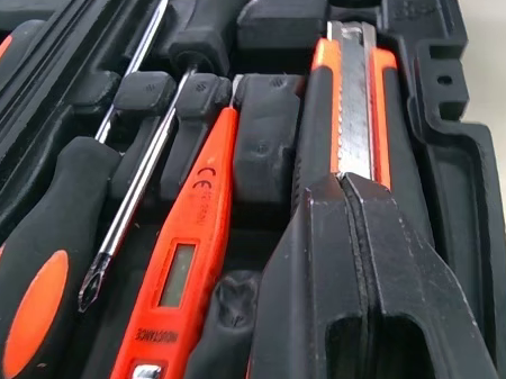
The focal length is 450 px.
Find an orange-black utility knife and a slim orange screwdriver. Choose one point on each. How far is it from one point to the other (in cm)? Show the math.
Orange-black utility knife: at (352, 98), depth ≈ 13.9 cm
Slim orange screwdriver: at (175, 278), depth ≈ 10.9 cm
Gap across the image ≈ 6.8 cm
Depth gap = 13.9 − 10.9 = 3.0 cm
Distance = √(gap across the image² + depth gap²) = √(6.8² + 3.0²) = 7.4 cm
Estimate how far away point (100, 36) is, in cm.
17.4
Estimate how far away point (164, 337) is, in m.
0.10
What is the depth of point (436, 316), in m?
0.06
